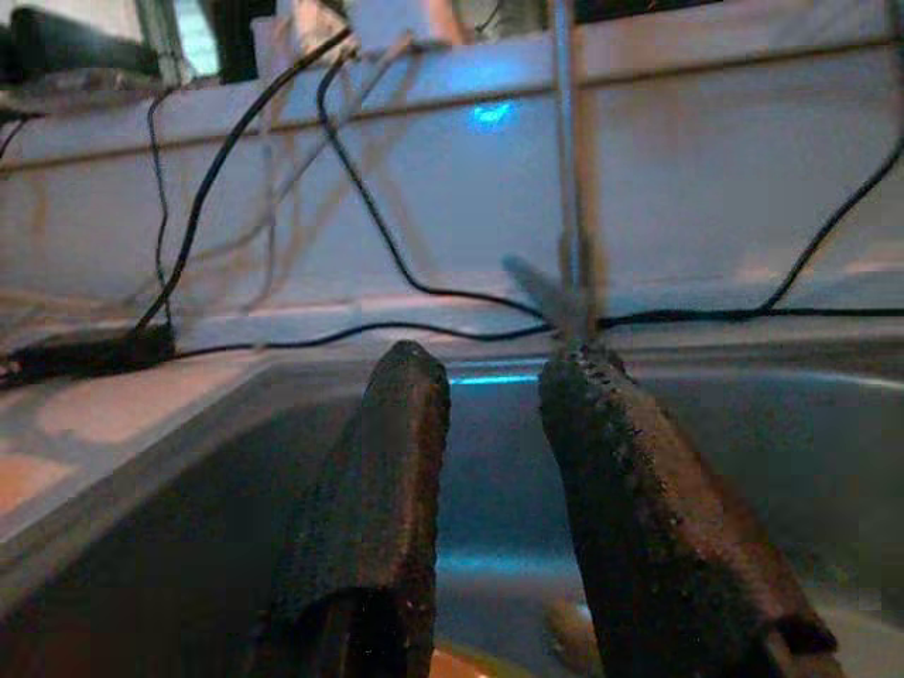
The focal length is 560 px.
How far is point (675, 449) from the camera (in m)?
0.068
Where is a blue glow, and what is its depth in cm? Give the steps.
Location: (488, 113)
Edges: (474, 117), (509, 113)
Size in pixels = √((509 - 474)² + (117 - 113)²) = 35 px
Physical size ≈ 2.8 cm
Distance = focal length × physical size / size in pixels = 560 × 2.8 / 35 = 44.8 cm
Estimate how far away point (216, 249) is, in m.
0.527
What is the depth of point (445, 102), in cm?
44.0
